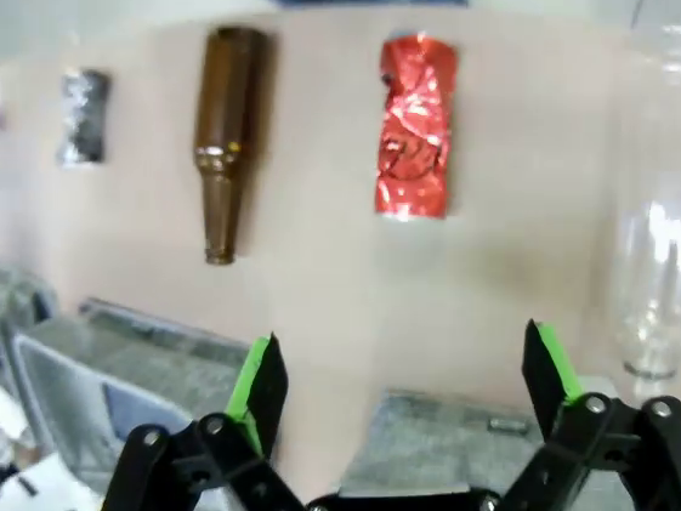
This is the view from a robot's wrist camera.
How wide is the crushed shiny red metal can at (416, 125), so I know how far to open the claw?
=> Approximately 4.5 cm.
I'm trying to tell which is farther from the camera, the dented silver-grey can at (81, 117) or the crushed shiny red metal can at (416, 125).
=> Looks like the dented silver-grey can.
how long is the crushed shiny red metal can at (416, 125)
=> Approximately 12.1 cm.
